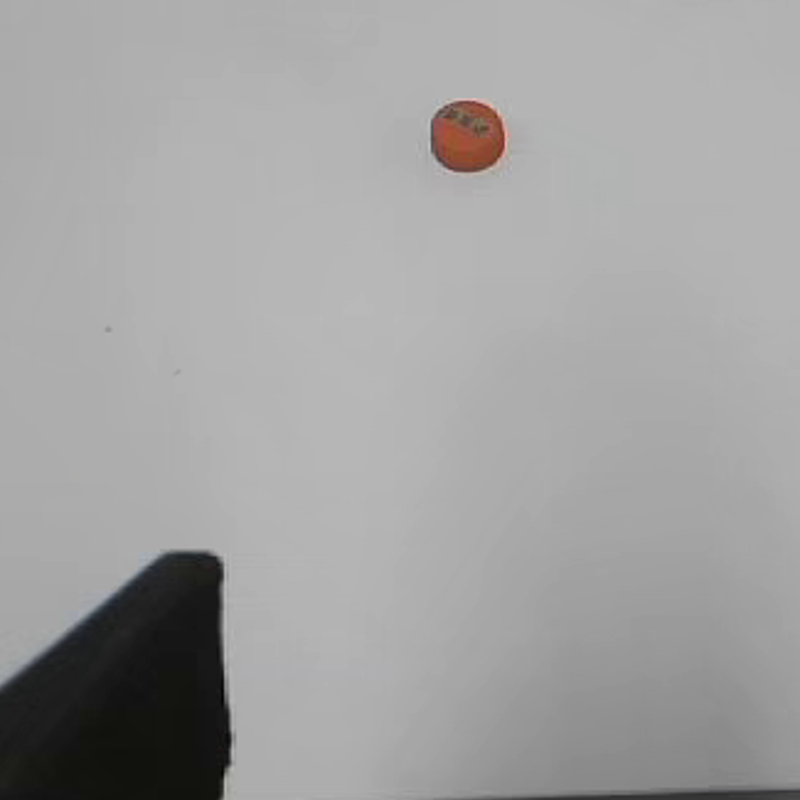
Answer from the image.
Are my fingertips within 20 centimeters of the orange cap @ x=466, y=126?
No.

